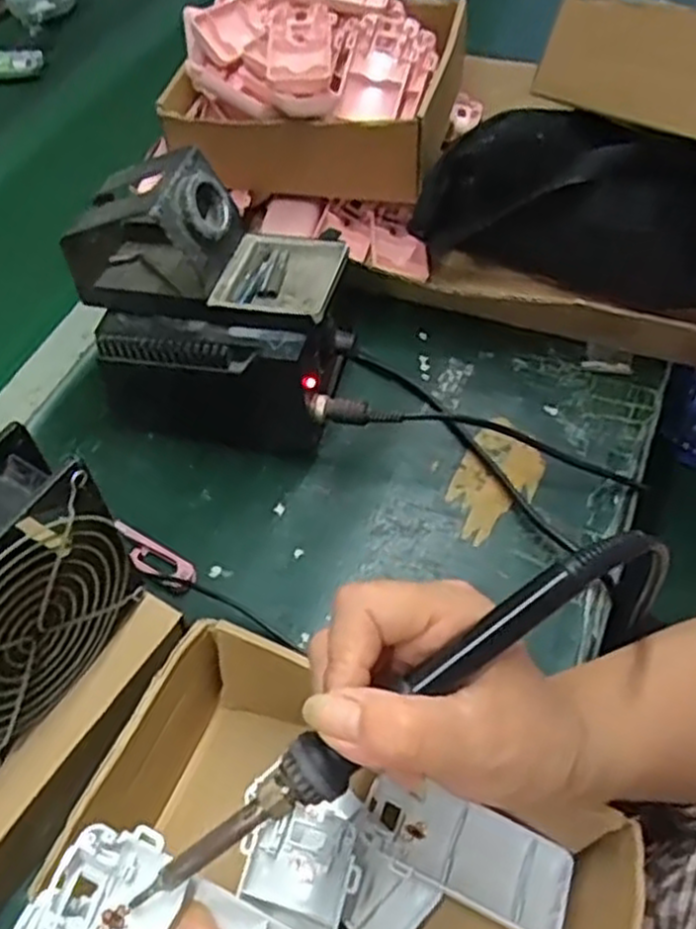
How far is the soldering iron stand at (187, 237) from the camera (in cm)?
47.4
